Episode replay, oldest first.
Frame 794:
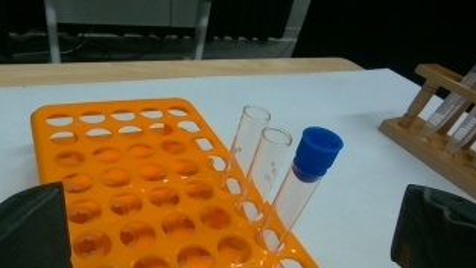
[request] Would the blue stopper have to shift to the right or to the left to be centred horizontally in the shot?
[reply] Left
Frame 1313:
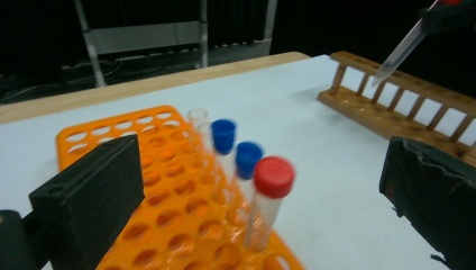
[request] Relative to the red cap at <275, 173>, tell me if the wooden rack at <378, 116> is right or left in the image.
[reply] Right
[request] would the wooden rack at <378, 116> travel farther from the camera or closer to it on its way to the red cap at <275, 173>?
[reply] Closer
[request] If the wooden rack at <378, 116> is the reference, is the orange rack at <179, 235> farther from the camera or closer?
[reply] Closer
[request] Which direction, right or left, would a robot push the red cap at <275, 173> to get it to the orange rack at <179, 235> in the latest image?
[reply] Left
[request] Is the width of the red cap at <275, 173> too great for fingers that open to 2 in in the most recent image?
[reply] No
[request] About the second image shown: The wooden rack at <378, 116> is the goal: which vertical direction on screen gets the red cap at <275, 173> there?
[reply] Up
